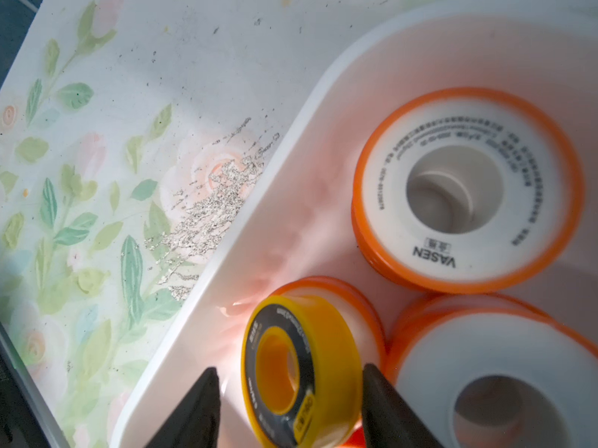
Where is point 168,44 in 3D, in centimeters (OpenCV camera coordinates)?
(-11.4, -14.4, 21.4)

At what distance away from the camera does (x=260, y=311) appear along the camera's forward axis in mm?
98

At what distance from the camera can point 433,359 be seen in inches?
3.53

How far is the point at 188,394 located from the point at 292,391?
3.7 centimetres

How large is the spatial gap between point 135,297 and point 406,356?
0.20m

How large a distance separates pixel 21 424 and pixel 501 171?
36.8 cm

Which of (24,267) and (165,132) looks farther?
(24,267)

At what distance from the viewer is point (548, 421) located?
0.08 m

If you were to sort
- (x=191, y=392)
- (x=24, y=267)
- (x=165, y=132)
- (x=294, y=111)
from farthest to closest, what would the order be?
1. (x=24, y=267)
2. (x=165, y=132)
3. (x=294, y=111)
4. (x=191, y=392)

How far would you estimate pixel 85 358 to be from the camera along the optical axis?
7.78 inches

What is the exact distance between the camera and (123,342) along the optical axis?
18.9 cm

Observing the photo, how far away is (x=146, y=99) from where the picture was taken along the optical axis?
0.700 ft

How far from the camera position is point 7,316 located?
23.0 cm

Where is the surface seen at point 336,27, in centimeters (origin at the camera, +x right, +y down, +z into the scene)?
(2.4, -12.3, 17.4)

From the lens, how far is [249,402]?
9.4cm

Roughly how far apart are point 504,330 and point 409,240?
0.132 feet

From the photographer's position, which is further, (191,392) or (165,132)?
(165,132)

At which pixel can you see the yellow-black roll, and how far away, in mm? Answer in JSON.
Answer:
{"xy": [301, 364], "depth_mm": 82}
